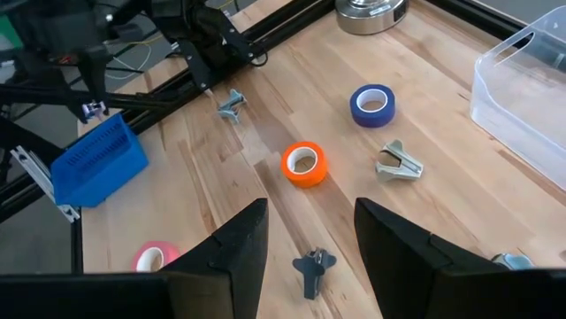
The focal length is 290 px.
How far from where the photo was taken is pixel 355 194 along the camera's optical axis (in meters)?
0.373

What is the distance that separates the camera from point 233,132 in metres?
0.496

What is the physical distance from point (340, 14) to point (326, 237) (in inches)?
15.56

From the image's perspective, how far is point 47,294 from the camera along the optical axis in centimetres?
3.5

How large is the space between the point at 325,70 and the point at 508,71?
263 mm

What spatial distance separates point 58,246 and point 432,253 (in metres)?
0.636

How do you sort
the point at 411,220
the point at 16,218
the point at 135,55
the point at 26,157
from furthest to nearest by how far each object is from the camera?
the point at 135,55 > the point at 16,218 > the point at 26,157 > the point at 411,220

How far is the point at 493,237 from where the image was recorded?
302 mm

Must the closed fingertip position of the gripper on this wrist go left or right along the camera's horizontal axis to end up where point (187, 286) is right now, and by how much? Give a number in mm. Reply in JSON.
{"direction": "left", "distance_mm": 25}

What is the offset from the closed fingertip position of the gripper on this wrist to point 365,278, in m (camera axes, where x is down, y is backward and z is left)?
(0.115, -0.212, -0.076)

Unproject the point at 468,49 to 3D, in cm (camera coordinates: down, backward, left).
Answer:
(-16.8, -42.8, -27.1)

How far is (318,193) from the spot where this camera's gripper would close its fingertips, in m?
0.284

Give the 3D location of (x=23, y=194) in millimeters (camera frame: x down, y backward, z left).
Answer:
(68, -568, 534)

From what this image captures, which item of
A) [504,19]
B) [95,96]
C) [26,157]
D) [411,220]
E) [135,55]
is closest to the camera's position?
[411,220]

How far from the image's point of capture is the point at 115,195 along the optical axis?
510 mm

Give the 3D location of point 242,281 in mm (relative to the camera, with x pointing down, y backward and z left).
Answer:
(29, -68, 11)

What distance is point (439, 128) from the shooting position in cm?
38.2

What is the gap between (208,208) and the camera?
17.09 inches

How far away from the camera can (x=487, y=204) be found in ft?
1.048

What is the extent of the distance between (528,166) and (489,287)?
0.371m

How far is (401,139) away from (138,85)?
0.593 m

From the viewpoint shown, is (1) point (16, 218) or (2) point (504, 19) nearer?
(2) point (504, 19)

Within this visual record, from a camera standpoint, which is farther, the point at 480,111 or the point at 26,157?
the point at 26,157

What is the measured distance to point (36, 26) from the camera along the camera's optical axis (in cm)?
28.8

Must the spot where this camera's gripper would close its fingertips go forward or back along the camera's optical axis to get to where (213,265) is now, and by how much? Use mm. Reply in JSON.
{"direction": "back", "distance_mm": 50}

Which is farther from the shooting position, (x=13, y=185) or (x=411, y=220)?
(x=13, y=185)

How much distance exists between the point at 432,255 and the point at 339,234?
302mm
